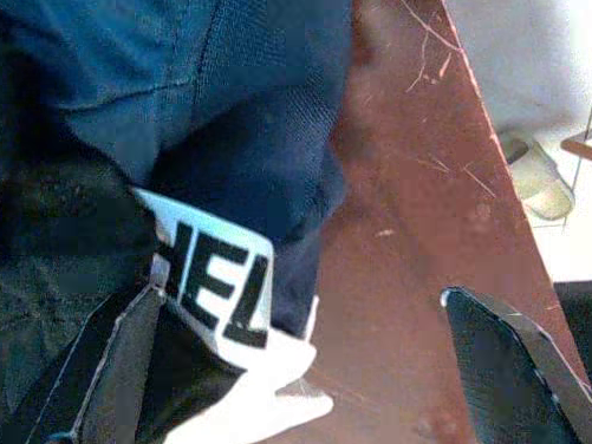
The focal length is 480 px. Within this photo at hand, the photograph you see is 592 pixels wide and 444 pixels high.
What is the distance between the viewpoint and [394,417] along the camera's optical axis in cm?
34.4

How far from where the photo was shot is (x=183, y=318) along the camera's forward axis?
11.5 cm

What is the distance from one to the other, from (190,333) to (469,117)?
131mm

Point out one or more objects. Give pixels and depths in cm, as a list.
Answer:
- white lettered waistband (226,289): 11.2 cm

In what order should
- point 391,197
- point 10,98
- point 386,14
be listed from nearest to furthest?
1. point 10,98
2. point 386,14
3. point 391,197

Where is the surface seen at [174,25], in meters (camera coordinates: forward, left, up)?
(0.092, 0.023, 0.038)

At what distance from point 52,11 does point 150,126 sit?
3.3cm

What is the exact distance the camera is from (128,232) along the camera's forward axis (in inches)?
4.26

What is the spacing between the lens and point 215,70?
101 millimetres

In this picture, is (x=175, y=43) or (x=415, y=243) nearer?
(x=175, y=43)

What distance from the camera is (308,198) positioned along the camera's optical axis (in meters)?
0.131

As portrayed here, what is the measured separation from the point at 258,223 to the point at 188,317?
2.9 centimetres

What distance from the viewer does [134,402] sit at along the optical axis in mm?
91

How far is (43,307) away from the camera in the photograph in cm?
10.6

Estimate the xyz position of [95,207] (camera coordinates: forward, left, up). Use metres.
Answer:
(0.107, 0.045, 0.003)

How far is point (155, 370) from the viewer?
11.0 centimetres

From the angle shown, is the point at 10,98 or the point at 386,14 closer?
the point at 10,98

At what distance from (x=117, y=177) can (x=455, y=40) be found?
11.8cm
